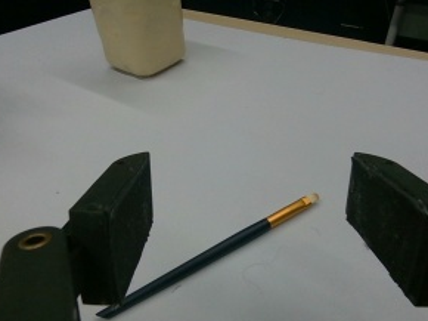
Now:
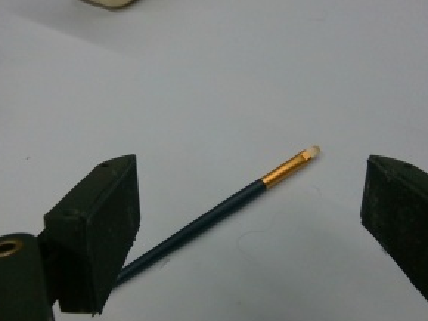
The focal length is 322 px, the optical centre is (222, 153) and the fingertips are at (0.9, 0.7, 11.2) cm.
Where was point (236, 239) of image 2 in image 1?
[242, 270]
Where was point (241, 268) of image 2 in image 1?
[246, 296]
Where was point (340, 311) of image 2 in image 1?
out of view
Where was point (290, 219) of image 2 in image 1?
[292, 255]
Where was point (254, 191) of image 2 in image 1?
[260, 228]
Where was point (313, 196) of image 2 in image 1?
[313, 235]
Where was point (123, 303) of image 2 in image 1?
out of view
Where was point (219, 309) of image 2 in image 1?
out of view
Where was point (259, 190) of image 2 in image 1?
[264, 227]
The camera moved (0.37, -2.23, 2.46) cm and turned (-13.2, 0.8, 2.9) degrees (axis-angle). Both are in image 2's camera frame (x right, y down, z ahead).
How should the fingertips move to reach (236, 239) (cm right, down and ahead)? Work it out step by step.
Same point in image 1: (242, 270)
Lens distortion: small
Corrected for the turn = (242, 270) rotated by (13.2, -0.8, -2.9) degrees = (240, 190)
Shift in y = 190 − 239 = -49 px
Pixels from centre = 190 − 153 = 37 px
Depth = (focal length × move down − pixels from centre × move ahead) ÷ shift = (322 × (-2.23) − 37 × 2.46) ÷ (-49) = (-718.06 − 91.02) ÷ (-49) = -809.08 ÷ (-49) = 16.5 cm
Right of the camera = (x − centre x) × depth ÷ focal length = (236 − 222) × 16.5 ÷ 322 = 0.7 cm
Down from the camera = (y − centre y) × depth ÷ focal length = (239 − 153) × 16.5 ÷ 322 = 4.4 cm
From the fingertips = (right, down, depth) − fingertips = (0.7, 4.4, 16.5) − (0.9, 0.7, 11.2) = (-0.2, 3.7, 5.3) cm
Would closing now pinch that exact spot? no
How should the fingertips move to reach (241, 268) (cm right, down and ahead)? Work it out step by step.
Same point in image 1: (246, 296)
Lens distortion: small
Corrected for the turn = (246, 296) rotated by (13.2, -0.8, -2.9) degrees = (245, 213)
Shift in y = 213 − 268 = -55 px
Pixels from centre = 213 − 153 = 60 px
Depth = (focal length × move down − pixels from centre × move ahead) ÷ shift = (322 × (-2.23) − 60 × 2.46) ÷ (-55) = (-718.06 − 147.6) ÷ (-55) = -865.66 ÷ (-55) = 15.7 cm
Right of the camera = (x − centre x) × depth ÷ focal length = (241 − 222) × 15.7 ÷ 322 = 0.9 cm
Down from the camera = (y − centre y) × depth ÷ focal length = (268 − 153) × 15.7 ÷ 322 = 5.6 cm
From the fingertips = (right, down, depth) − fingertips = (0.9, 5.6, 15.7) − (0.9, 0.7, 11.2) = (0.0, 4.9, 4.5) cm
Would closing now pinch that exact spot? no
